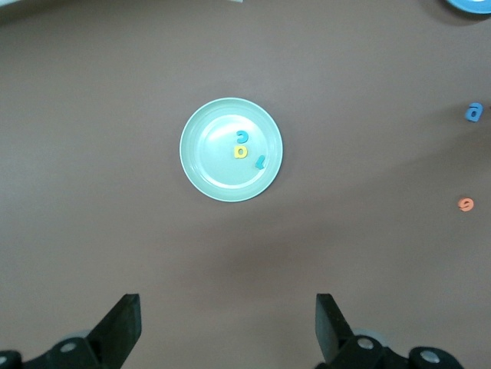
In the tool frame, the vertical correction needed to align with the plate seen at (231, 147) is 0.103 metres up.
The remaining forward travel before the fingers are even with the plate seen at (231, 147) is 0.431 metres.
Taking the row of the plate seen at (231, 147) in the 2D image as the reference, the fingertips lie below it.
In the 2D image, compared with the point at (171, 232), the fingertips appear lower.
